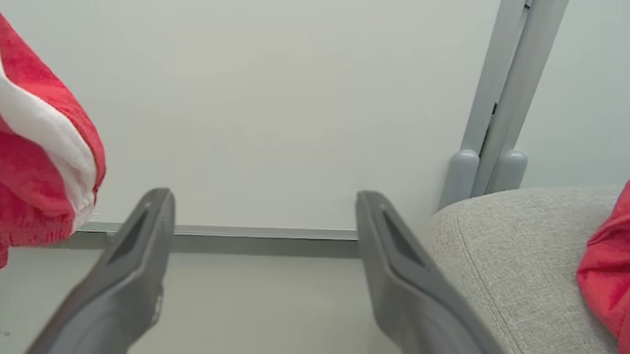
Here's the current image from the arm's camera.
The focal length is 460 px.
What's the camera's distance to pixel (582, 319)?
~30.3cm.
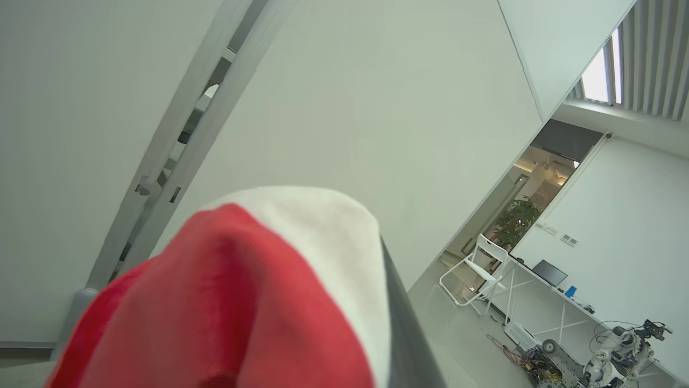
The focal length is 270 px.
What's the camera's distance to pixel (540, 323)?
~297.9cm.
